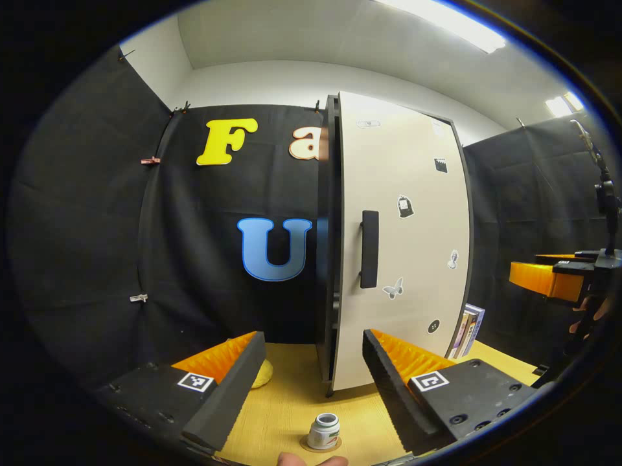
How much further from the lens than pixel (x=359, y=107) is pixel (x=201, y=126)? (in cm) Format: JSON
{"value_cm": 45.8}
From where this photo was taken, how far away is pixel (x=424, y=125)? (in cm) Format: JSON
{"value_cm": 40.1}
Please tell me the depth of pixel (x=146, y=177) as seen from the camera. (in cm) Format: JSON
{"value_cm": 69.6}
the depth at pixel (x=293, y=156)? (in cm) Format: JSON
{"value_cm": 91.2}
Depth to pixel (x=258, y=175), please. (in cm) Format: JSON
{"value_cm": 86.8}
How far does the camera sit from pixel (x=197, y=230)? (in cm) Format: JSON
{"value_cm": 79.8}
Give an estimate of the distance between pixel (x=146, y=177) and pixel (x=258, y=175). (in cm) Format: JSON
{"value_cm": 55.3}
